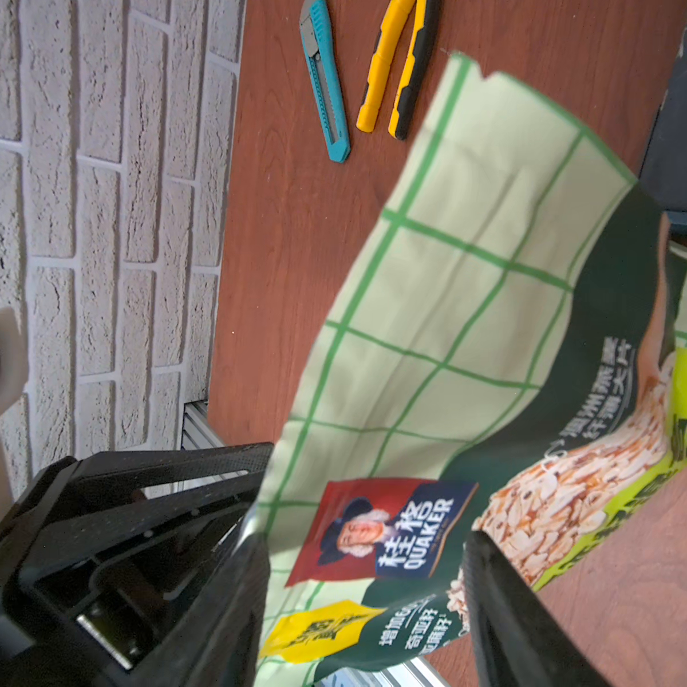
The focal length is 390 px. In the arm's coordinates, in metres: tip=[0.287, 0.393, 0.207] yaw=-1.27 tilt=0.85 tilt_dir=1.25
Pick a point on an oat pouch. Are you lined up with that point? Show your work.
Oat pouch: at (532, 349)
Where the gripper would land if it went straight down: (423, 525)
Offset right in the image ≈ 0.031 m
Offset up in the image ≈ 0.049 m
Image right, in the arm's axes = (cos(yaw), sin(yaw)) = (cos(-1.27), sin(-1.27)) = (0.296, -0.955)
Image up, in the arm's axes = (-sin(yaw), cos(yaw)) = (0.955, 0.296)
Move = offset right × image right + offset up × image up = 0.031 × (0.296, -0.955) + 0.049 × (0.955, 0.296) = (0.056, -0.015) m
Target = tip + move = (0.287, 0.393) + (0.056, -0.015) = (0.343, 0.378) m
Distance to move = √(0.056² + (-0.015)²) = 0.058 m
Lined up (within 0.02 m)? 0.058 ≥ 0.02, so no
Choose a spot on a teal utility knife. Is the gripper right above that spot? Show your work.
Teal utility knife: at (318, 72)
Where the gripper would land if it went straight down: (423, 525)
Offset right in the image ≈ -0.233 m
Offset up in the image ≈ 0.290 m
Image right, in the arm's axes = (cos(yaw), sin(yaw)) = (cos(-1.27), sin(-1.27)) = (0.296, -0.955)
Image up, in the arm's axes = (-sin(yaw), cos(yaw)) = (0.955, 0.296)
Move = offset right × image right + offset up × image up = -0.233 × (0.296, -0.955) + 0.290 × (0.955, 0.296) = (0.208, 0.308) m
Target = tip + move = (0.287, 0.393) + (0.208, 0.308) = (0.495, 0.701) m
Distance to move = √(0.208² + 0.308²) = 0.372 m
Lined up (within 0.02 m)? 0.372 ≥ 0.02, so no
